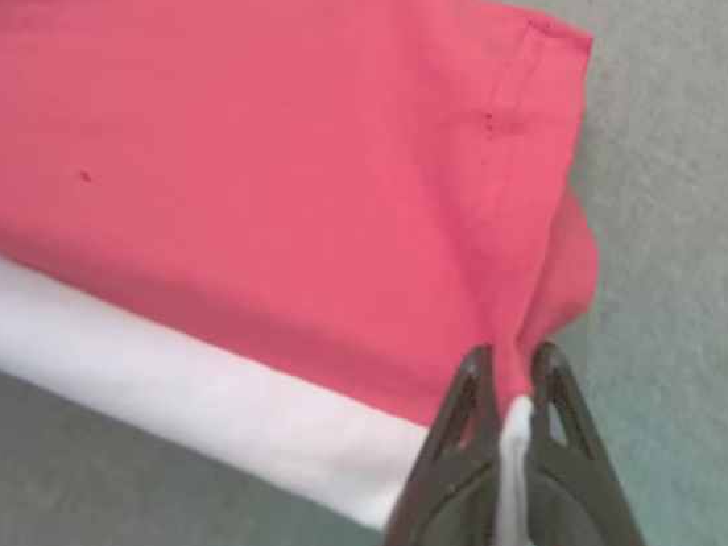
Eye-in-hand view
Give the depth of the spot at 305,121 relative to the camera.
Depth: 16.2 centimeters.
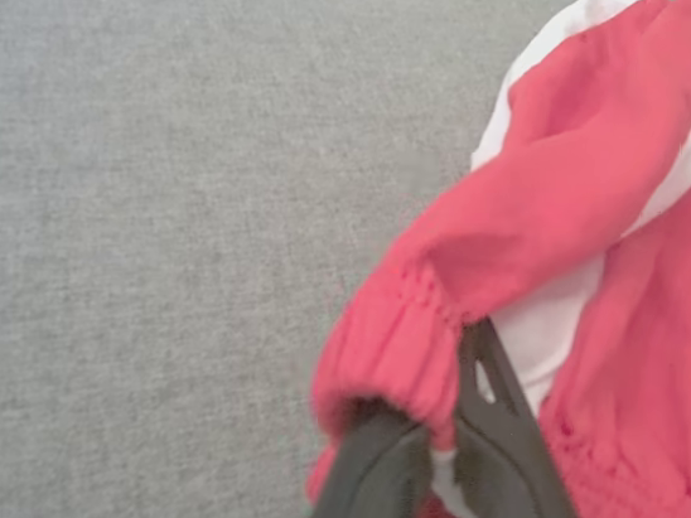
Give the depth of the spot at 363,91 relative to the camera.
Depth: 21.8 centimeters.
